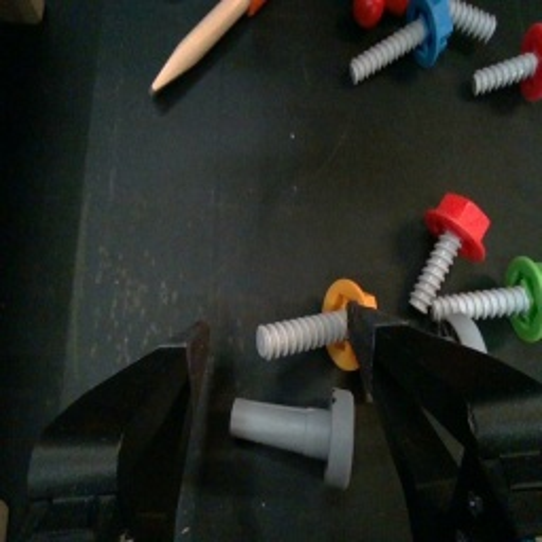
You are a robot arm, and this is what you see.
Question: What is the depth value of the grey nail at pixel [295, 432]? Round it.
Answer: I'd estimate 6 in.

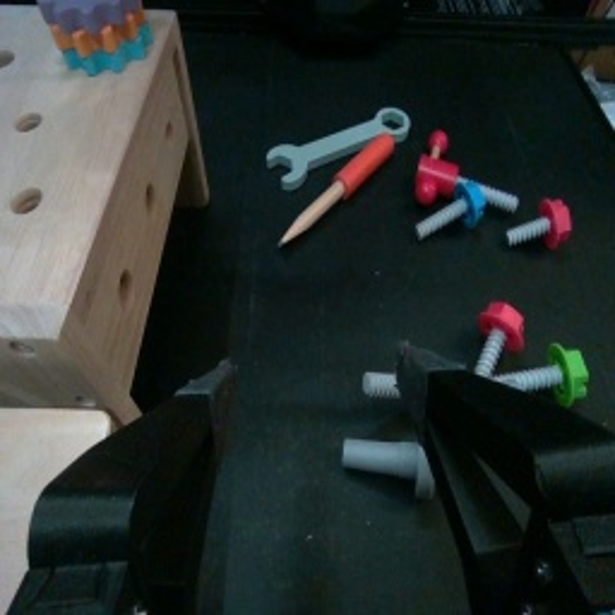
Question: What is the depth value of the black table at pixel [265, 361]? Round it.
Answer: I'd estimate 11 in.

